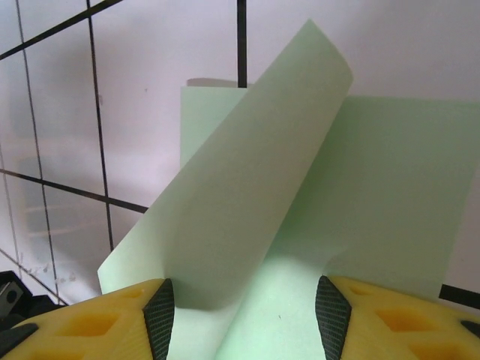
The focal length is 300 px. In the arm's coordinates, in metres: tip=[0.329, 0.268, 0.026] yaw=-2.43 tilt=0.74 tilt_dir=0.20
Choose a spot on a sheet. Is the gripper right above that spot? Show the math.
Sheet: at (300, 217)
Spot straight below the gripper: (273, 275)
Error right in the image ≈ 0.011 m
Error up in the image ≈ 0.024 m
Image right, in the arm's axes = (cos(yaw), sin(yaw)) = (cos(-2.43), sin(-2.43)) = (-0.757, -0.653)
Image up, in the arm's axes = (-sin(yaw), cos(yaw)) = (0.653, -0.757)
Move = error right × image right + error up × image up = 0.011 × (-0.757, -0.653) + 0.024 × (0.653, -0.757) = (0.007, -0.025) m
New position = tip + move = (0.329, 0.268) + (0.007, -0.025) = (0.336, 0.243) m
Length of the move = √(0.007² + (-0.025)²) = 0.026 m
Lined up (within 0.02 m)? 0.026 ≥ 0.02, so no
